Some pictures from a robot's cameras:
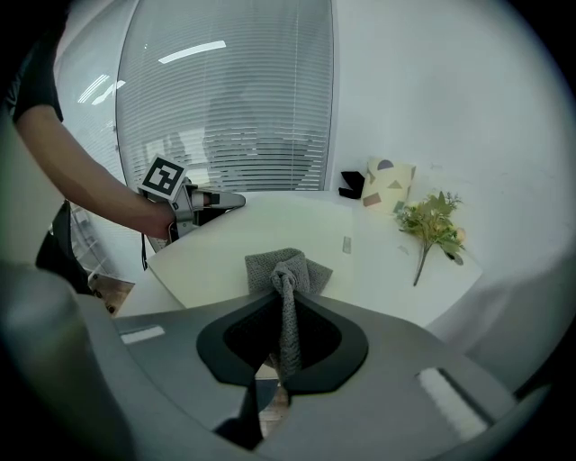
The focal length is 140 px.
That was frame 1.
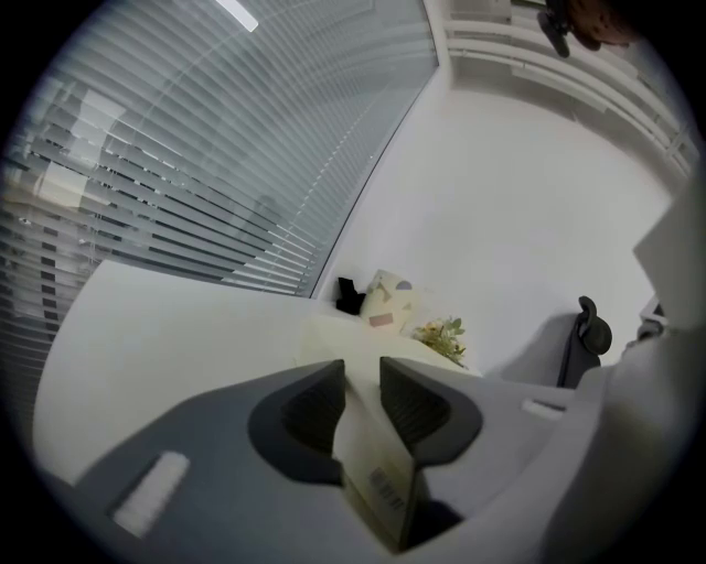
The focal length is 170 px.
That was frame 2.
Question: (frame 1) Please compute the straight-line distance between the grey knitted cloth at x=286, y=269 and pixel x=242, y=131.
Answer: 24.0 inches

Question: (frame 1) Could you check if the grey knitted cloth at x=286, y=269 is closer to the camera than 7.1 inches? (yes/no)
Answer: Yes

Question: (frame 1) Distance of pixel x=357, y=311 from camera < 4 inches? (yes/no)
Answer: Yes

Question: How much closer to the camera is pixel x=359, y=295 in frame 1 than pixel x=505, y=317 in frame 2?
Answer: 12.8 inches

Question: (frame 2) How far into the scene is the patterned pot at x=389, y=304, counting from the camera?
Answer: 20.4 inches

